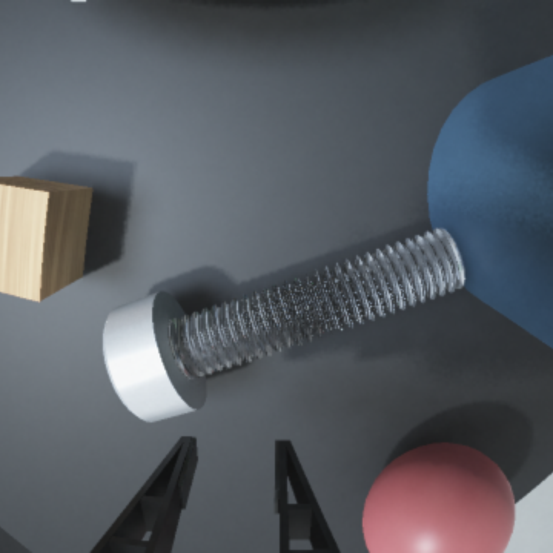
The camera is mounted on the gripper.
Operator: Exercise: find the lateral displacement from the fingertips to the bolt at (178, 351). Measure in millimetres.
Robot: 17 mm to the left, roughly.
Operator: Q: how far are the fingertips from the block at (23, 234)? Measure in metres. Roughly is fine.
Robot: I estimate 0.08 m.
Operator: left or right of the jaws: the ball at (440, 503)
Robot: Right, that's it.
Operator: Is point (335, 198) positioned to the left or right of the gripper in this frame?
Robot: Right for point (335, 198).
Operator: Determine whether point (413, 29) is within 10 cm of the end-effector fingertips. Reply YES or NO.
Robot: NO
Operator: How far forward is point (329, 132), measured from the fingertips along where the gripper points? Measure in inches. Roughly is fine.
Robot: Roughly 2 in ahead of the tips.
